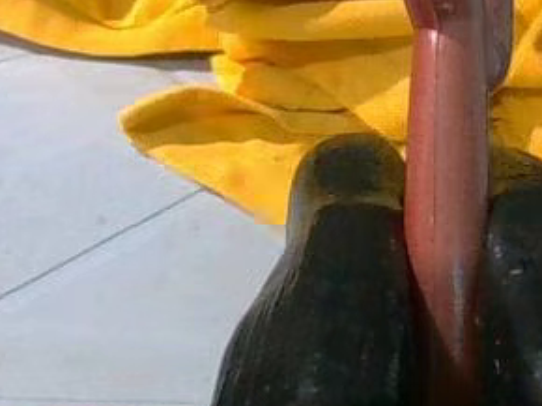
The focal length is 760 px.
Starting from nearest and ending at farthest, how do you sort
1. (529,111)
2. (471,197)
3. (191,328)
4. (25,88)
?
(471,197) → (191,328) → (529,111) → (25,88)

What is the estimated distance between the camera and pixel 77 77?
0.28 metres

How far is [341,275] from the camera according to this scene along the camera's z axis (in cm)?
6.5

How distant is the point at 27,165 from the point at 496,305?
199 millimetres

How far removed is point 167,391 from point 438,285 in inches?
4.40

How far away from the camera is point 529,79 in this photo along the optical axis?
0.20 meters

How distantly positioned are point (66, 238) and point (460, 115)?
0.513 ft

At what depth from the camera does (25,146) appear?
0.24 metres

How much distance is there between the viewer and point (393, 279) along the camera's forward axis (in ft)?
0.21

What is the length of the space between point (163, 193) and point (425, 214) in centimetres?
16.2

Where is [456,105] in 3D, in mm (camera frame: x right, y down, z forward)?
(18, -9, 71)

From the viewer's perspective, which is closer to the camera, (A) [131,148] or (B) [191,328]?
(B) [191,328]

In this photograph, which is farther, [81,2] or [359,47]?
[81,2]

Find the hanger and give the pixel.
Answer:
[442, 60]

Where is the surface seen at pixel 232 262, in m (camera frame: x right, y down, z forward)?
(-0.010, 0.015, 0.202)

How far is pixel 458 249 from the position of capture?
0.222 feet

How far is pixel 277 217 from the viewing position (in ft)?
0.70

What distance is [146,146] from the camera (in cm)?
23.9
